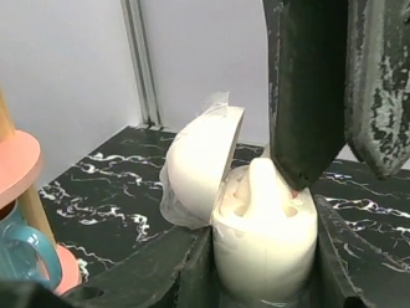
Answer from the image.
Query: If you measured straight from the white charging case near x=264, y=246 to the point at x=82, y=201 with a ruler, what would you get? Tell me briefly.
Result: Roughly 722 millimeters.
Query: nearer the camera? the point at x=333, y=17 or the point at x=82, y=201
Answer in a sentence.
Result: Pretty sure it's the point at x=333, y=17.
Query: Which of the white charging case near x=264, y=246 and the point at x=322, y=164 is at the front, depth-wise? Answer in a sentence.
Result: The white charging case near x=264, y=246 is closer.
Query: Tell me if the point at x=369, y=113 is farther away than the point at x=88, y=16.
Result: no
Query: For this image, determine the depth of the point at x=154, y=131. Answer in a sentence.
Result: It's roughly 977 millimeters from the lens.
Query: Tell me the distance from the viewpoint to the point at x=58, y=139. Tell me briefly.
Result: Depth: 862 millimeters.
